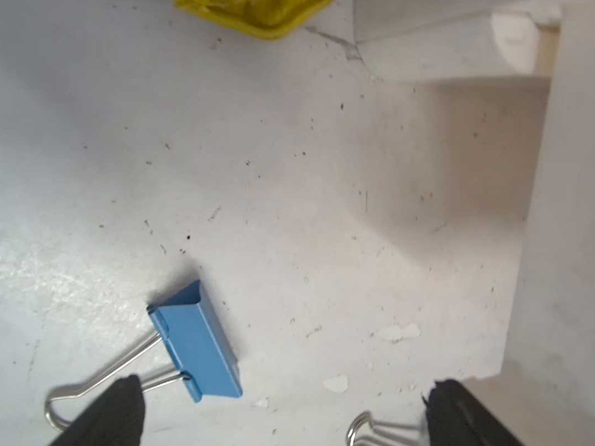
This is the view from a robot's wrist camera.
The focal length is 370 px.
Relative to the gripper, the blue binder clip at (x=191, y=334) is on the left.
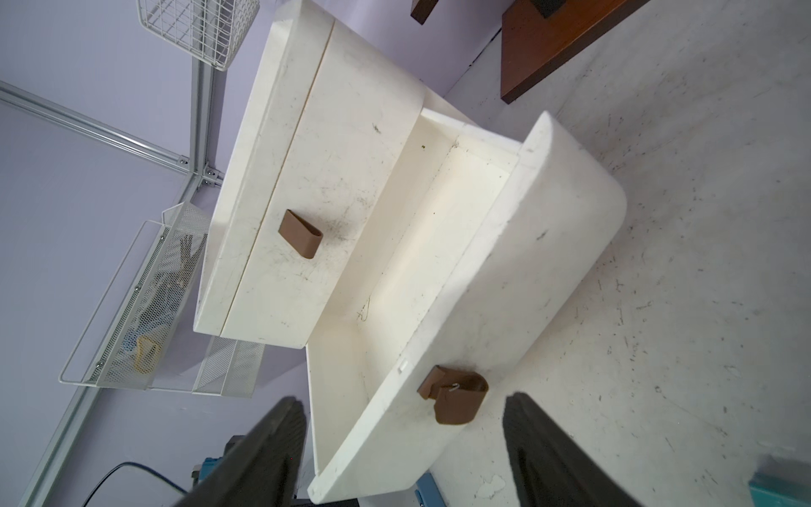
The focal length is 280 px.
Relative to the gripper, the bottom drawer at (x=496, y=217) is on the right.
